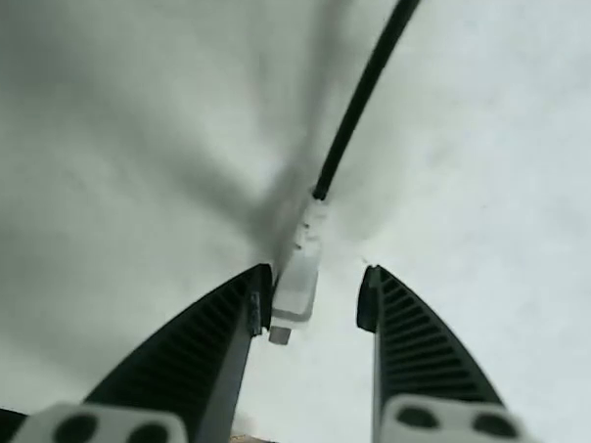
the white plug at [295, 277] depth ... 0.13 meters
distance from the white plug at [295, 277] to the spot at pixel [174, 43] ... 0.07 meters
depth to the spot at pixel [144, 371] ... 0.09 meters
